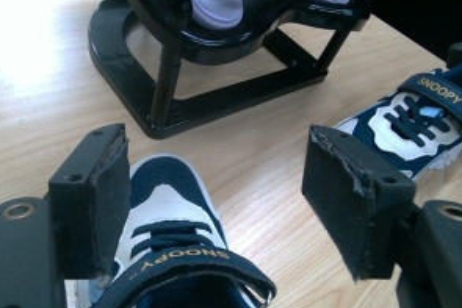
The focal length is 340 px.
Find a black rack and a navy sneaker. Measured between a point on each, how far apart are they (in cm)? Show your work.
Black rack: pixel (151, 2), depth ≈ 23.0 cm
Navy sneaker: pixel (418, 125), depth ≈ 32.0 cm
Offset across the image ≈ 25.4 cm
Depth offset = 32.0 - 23.0 = 9.0 cm
Straight-line distance = sqrt(offset across the image^2 + depth offset^2) = sqrt(25.4^2 + 9.0^2) = 26.9 cm
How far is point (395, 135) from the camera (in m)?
0.318
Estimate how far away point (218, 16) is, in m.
0.244
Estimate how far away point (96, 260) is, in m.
0.082
